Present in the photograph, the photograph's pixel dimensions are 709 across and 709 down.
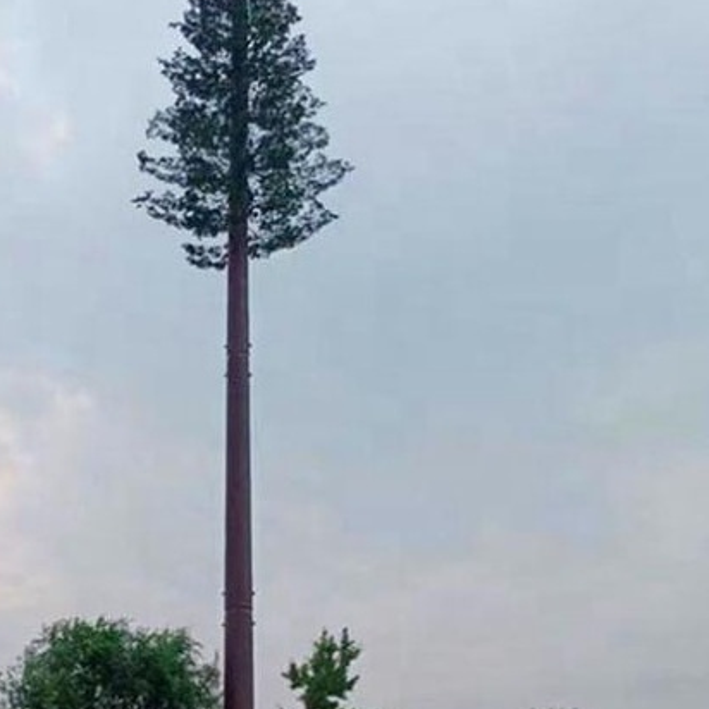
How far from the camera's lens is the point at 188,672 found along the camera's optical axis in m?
30.0

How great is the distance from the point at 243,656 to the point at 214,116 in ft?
42.2

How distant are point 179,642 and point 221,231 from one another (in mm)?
9684

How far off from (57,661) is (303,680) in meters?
10.1

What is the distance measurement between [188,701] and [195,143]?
42.5ft

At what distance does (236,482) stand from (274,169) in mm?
7964

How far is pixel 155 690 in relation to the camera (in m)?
29.4

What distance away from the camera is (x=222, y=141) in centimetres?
3414

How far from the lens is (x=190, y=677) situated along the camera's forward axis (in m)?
30.0

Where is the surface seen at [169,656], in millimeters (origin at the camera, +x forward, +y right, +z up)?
(29665, -3816, -6239)

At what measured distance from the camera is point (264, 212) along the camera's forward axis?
112ft

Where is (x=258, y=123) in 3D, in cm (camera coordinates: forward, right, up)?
(3435, -225, 541)

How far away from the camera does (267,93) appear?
34590 mm

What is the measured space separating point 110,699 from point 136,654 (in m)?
1.05

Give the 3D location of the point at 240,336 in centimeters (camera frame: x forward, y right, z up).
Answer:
(3196, -252, 40)

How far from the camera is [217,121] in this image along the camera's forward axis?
34.2 metres

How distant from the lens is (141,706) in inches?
1158

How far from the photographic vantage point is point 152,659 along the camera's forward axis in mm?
29542
